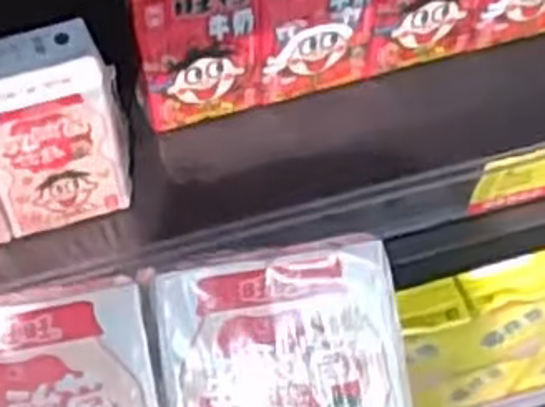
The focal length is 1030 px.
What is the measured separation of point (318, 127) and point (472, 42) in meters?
0.08

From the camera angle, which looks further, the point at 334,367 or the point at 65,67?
the point at 65,67

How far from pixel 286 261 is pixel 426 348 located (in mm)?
388

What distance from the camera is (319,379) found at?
0.698 ft

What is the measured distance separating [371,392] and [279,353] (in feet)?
0.07

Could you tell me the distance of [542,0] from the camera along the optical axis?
45.4 cm

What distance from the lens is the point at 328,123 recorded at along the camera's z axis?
1.487ft

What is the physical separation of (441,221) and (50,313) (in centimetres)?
24.9

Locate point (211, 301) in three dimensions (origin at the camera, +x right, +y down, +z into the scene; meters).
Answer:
(-0.012, 0.020, 0.208)

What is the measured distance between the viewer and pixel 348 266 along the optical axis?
21.3 centimetres

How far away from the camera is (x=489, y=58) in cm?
47.1

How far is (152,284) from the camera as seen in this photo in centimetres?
20.6

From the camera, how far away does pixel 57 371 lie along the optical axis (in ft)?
0.66

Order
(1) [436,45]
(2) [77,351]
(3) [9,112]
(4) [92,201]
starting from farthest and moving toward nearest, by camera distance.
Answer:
(1) [436,45] > (4) [92,201] > (3) [9,112] > (2) [77,351]

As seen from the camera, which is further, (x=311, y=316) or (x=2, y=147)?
(x=2, y=147)

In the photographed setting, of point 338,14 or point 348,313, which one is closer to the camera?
point 348,313

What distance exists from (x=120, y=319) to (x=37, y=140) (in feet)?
0.61

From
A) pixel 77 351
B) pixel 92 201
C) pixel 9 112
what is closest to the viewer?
pixel 77 351

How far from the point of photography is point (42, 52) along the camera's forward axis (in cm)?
36.3

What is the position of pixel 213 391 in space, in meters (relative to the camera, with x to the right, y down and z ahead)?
(-0.012, 0.038, 0.208)

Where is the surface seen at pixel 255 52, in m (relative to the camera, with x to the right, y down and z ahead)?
(-0.007, -0.061, 0.423)

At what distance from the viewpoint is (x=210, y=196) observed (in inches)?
16.88

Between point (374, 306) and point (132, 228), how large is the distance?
0.23 meters
